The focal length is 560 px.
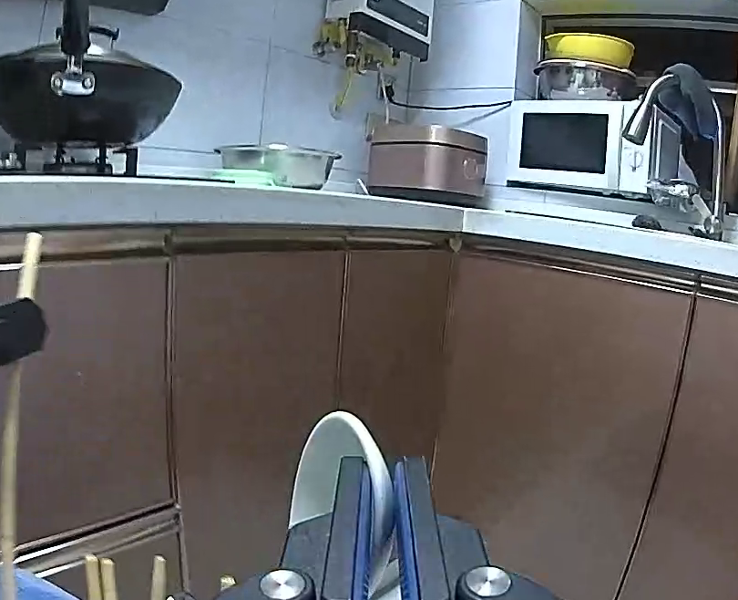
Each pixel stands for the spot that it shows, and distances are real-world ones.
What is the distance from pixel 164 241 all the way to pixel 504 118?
3.990 feet

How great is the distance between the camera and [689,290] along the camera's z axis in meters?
0.773

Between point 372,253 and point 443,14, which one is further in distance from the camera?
point 443,14

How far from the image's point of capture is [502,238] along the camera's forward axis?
0.983 m

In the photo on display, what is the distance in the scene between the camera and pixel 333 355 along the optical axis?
32.34 inches

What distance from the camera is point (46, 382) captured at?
1.590ft

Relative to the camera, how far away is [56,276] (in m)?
0.480

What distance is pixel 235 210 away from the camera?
0.628m

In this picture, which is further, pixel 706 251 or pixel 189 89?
pixel 189 89

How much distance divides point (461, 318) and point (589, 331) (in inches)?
9.99

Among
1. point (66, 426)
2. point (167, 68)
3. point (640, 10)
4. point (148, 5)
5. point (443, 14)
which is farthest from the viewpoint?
point (443, 14)

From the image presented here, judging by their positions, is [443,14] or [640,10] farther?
[443,14]

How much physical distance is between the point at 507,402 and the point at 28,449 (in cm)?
79.8

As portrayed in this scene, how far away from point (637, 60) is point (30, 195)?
158.6cm

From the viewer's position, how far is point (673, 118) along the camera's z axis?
109.7 cm

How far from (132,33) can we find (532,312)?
98.6 cm

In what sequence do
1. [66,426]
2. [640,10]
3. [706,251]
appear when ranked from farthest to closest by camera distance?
1. [640,10]
2. [706,251]
3. [66,426]

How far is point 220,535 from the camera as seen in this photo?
0.695 meters

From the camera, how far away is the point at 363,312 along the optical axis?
0.857 meters

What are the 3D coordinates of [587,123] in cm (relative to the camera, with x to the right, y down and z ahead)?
(57.0, -47.0, 134.6)

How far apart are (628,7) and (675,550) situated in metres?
1.411

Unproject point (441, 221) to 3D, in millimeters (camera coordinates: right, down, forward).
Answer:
(126, -138, 970)

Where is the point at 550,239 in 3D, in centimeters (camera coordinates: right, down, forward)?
(31.0, -10.6, 92.0)
